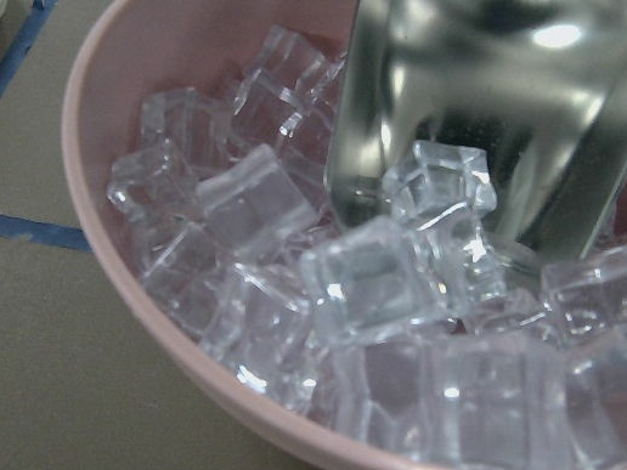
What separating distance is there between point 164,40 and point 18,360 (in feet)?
0.420

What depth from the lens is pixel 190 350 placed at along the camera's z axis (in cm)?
11.0

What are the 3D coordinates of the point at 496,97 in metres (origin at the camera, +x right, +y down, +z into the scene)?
(0.055, -0.041, 0.168)

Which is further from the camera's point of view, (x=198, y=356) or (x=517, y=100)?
(x=517, y=100)

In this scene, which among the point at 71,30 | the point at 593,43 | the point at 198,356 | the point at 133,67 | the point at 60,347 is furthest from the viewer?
the point at 71,30

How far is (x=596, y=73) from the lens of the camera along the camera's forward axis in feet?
0.533

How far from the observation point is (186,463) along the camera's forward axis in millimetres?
200

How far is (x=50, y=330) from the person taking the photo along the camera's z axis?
21.8 cm

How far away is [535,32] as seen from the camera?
0.533 ft

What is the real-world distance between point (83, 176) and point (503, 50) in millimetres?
124

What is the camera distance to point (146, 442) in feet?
0.662

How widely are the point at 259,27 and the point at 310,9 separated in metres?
0.021

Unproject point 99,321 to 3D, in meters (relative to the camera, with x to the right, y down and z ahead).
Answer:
(-0.083, 0.034, 0.222)

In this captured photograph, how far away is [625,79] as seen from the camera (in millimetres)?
161

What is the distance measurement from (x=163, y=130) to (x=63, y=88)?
117mm

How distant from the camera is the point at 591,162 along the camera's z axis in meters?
0.169

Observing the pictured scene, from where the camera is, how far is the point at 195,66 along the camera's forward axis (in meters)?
0.206

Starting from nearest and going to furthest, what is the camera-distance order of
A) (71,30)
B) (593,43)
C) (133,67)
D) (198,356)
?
(198,356)
(593,43)
(133,67)
(71,30)

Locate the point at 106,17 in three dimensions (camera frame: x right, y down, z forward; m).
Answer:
(-0.062, -0.065, 0.170)

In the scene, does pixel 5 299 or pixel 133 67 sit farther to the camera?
pixel 5 299

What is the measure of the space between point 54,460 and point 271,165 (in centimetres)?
12.7

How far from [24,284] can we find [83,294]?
2.3cm

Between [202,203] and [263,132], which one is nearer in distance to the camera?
[202,203]
